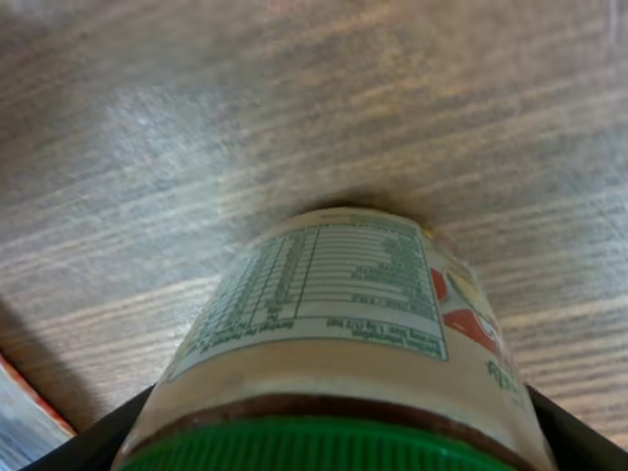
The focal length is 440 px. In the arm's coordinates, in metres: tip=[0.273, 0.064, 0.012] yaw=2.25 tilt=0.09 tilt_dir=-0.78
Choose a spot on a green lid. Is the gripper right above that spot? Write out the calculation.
Green lid: at (326, 452)
Going straight down, the gripper lands at: (350, 330)
Error right in the image: about 0.003 m
Error up in the image: about 0.029 m (as if seen from straight overhead; perspective puts the point's pixel below the landing spot)
Image right, in the arm's axes = (cos(yaw), sin(yaw)) = (cos(2.25), sin(2.25)) = (-0.628, 0.778)
Image up, in the arm's axes = (-sin(yaw), cos(yaw)) = (-0.778, -0.628)
Move = error right * image right + error up * image up = 0.003 * (-0.628, 0.778) + 0.029 * (-0.778, -0.628) = (-0.024, -0.016) m
New position = tip + move = (0.273, 0.064) + (-0.024, -0.016) = (0.249, 0.048) m
Length of the move = sqrt((-0.024)^2 + (-0.016)^2) = 0.029 m
Lined up (within 0.02 m)? 0.029 >= 0.02, so no
